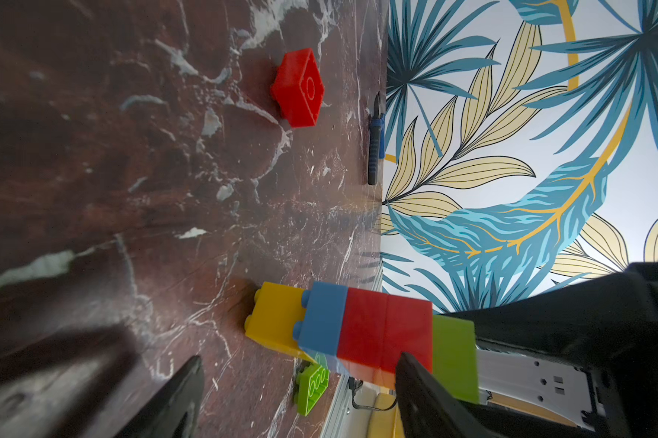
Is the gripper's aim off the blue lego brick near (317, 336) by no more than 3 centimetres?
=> Yes
